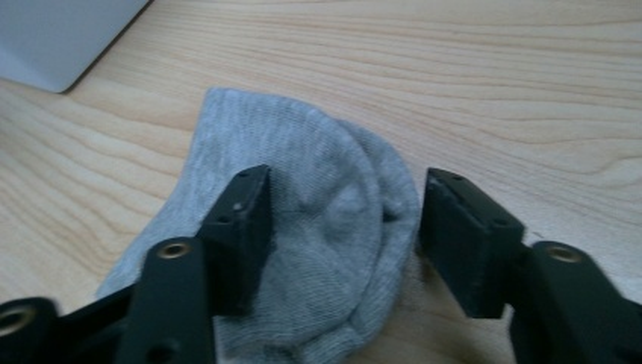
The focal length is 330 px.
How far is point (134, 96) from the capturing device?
6.89 inches

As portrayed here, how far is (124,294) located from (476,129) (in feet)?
0.400

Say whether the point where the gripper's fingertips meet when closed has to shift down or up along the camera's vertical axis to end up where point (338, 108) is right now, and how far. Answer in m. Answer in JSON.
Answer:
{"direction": "up", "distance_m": 0.038}

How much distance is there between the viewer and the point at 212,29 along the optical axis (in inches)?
7.45

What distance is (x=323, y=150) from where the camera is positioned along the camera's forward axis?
0.334 ft

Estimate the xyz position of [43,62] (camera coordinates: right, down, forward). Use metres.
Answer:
(-0.146, -0.063, 0.172)

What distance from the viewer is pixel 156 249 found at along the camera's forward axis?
65 millimetres

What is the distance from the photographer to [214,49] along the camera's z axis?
0.180m

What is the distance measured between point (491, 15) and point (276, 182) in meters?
0.127

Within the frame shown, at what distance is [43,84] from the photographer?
0.181m

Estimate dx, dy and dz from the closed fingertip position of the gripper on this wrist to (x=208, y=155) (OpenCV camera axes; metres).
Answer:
(-0.052, -0.017, 0.015)

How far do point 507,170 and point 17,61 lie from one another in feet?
0.763

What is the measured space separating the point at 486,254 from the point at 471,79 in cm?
9.4

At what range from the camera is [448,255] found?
0.079 meters

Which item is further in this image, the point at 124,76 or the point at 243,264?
the point at 124,76

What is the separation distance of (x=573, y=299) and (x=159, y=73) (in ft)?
0.648

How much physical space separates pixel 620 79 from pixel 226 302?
155 millimetres

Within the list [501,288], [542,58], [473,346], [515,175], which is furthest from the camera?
[542,58]

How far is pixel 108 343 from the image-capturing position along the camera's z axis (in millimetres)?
59

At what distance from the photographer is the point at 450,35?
0.489ft

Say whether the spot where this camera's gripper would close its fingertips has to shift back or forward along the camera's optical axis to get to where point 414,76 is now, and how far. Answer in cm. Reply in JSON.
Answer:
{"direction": "forward", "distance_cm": 3.0}

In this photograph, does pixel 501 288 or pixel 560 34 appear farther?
pixel 560 34

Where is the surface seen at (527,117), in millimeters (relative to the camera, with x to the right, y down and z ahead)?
(77, -24, 122)

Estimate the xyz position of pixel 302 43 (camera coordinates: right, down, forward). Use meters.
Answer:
(-0.009, -0.070, 0.167)

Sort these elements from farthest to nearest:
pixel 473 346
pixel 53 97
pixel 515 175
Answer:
pixel 53 97, pixel 515 175, pixel 473 346

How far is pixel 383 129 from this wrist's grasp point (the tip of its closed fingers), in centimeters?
3.8
